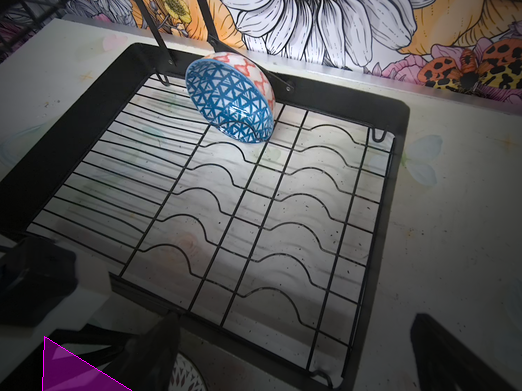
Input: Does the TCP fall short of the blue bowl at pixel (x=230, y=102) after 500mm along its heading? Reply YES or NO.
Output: NO
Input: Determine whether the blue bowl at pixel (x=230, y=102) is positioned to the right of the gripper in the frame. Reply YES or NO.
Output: NO
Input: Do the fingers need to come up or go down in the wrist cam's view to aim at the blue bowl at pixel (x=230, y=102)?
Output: Up
